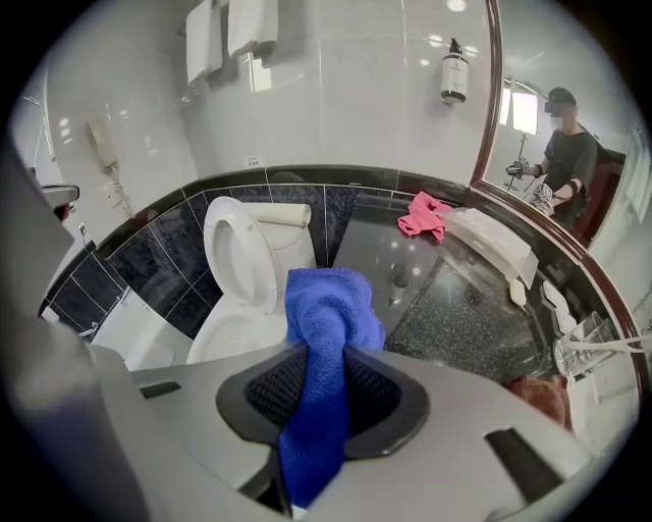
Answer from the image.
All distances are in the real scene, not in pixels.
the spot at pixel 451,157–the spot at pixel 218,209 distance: 72.6cm
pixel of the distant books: not in this picture
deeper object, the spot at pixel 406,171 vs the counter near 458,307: the spot at pixel 406,171
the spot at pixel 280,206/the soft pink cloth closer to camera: the soft pink cloth
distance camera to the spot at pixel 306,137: 39.9cm
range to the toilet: 53.8cm
